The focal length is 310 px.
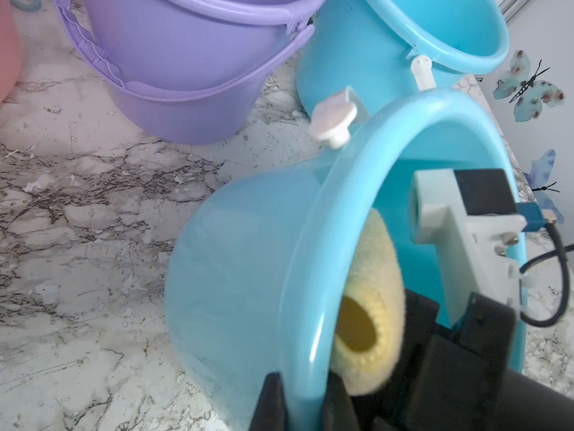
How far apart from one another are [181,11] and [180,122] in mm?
113

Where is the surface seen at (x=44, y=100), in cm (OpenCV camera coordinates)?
(-23.0, -10.2, 29.9)

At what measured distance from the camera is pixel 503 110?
0.675m

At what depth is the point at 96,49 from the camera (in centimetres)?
24.1

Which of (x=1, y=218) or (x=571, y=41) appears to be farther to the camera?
(x=571, y=41)

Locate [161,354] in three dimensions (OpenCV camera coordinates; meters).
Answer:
(-0.103, 0.106, 0.259)

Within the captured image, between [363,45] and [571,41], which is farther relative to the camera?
[571,41]

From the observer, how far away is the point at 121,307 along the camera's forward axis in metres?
0.261

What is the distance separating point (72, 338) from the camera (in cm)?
24.2

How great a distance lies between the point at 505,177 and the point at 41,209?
333 mm

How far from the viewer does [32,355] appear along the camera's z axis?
0.230 m

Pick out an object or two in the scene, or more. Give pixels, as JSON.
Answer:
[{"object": "cloth", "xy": [371, 291]}]

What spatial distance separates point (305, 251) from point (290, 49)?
0.580 feet

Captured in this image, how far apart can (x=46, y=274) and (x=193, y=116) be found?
167 mm

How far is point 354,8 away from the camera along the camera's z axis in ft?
0.929

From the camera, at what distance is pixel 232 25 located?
0.200 m

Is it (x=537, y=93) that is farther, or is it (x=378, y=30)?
(x=537, y=93)

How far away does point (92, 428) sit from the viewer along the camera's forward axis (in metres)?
0.228
